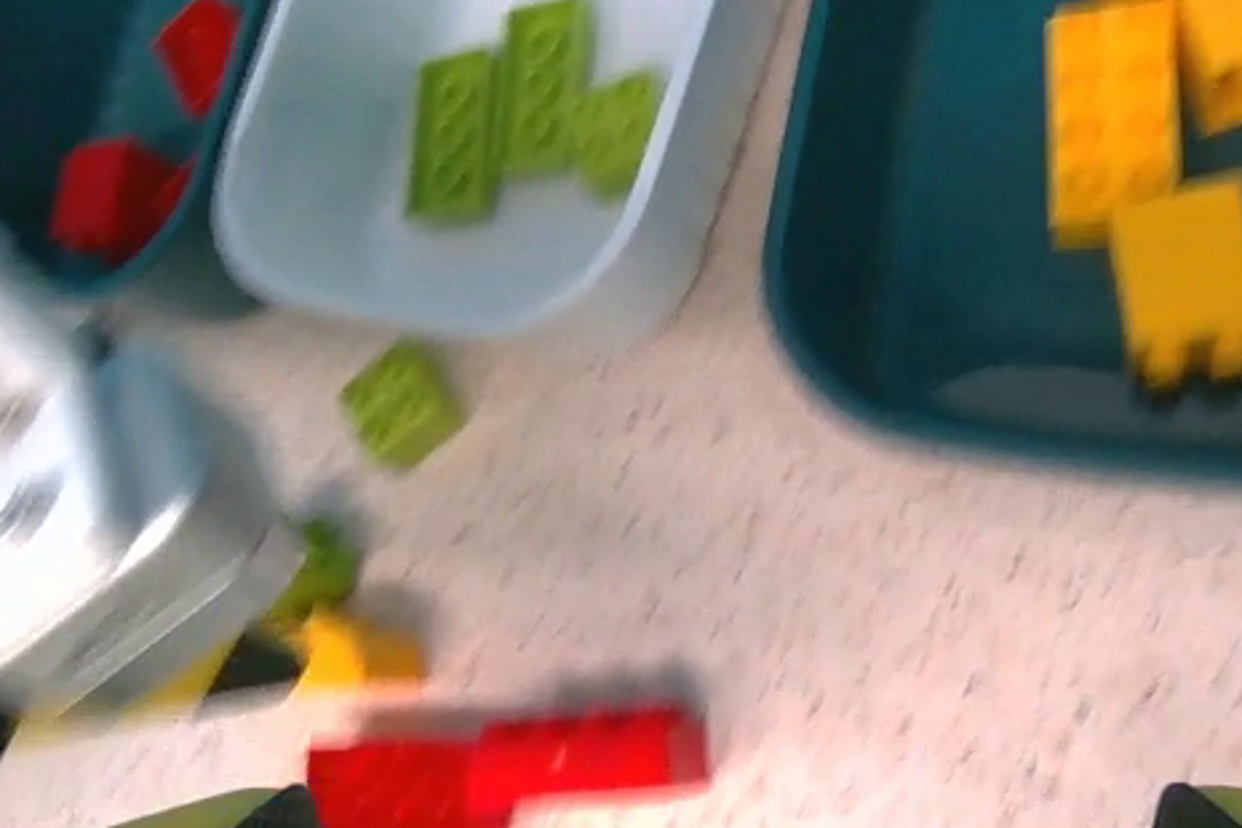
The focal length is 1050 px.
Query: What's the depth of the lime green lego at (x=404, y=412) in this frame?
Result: Somewhere near 34.7 cm.
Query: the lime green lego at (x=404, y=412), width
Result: That'd be about 3.5 cm.
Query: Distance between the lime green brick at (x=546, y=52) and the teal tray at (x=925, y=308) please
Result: ~17.3 cm
